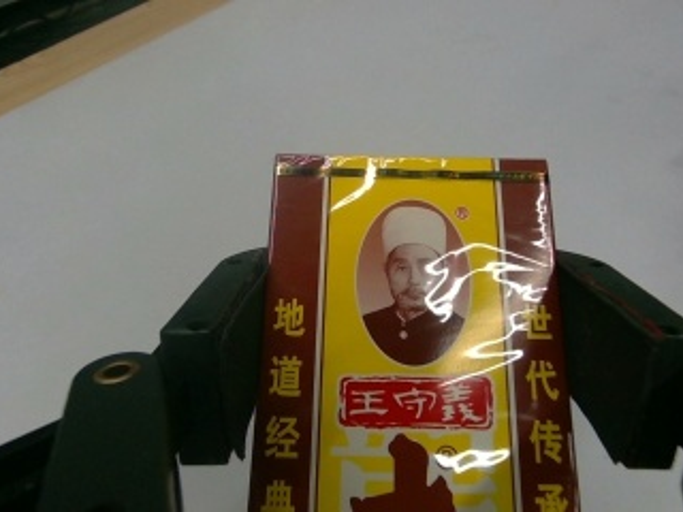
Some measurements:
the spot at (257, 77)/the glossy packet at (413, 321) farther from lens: the spot at (257, 77)
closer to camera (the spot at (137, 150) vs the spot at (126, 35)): the spot at (137, 150)
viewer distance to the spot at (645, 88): 248 mm
